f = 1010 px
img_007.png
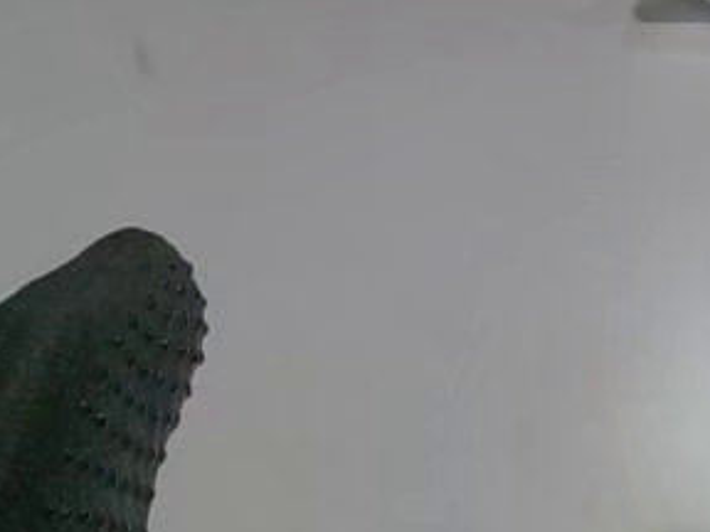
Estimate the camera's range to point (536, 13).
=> Roughly 339 millimeters
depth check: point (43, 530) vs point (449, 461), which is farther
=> Point (449, 461)
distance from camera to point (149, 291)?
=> Roughly 90 millimeters
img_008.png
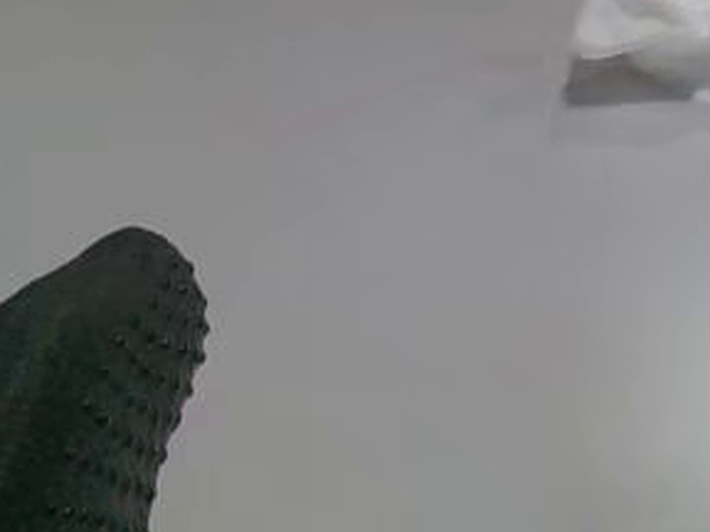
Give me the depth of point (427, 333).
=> Roughly 211 millimeters
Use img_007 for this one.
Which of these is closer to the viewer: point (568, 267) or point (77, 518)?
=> Point (77, 518)
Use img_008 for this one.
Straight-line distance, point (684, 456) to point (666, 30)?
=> Roughly 157 millimeters
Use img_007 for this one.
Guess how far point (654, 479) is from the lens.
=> Roughly 161 millimeters
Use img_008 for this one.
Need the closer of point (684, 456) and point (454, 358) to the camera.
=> Point (684, 456)
